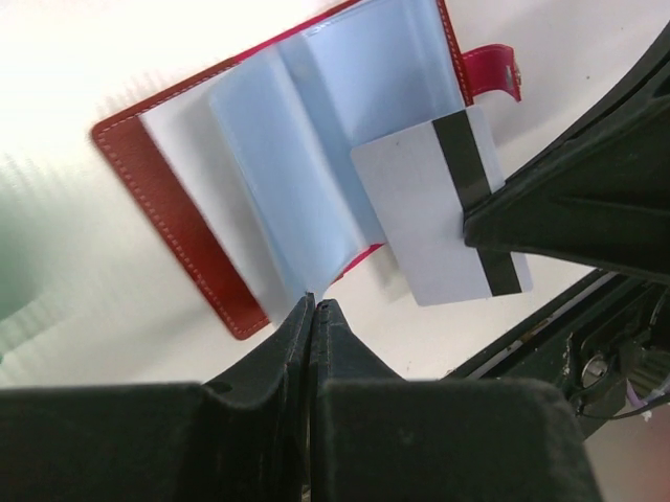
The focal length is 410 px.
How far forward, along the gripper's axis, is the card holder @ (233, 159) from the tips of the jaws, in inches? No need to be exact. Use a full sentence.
For the fingertips to be even with the card holder @ (233, 159), the arm must advance 2 inches.
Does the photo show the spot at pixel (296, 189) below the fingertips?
No.
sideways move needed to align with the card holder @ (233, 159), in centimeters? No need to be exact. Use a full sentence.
The off-center distance of the card holder @ (233, 159) from the gripper centerline is 4 centimeters to the left.
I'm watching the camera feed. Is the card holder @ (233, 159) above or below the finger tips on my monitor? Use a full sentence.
The card holder @ (233, 159) appears above the finger tips in the shot.
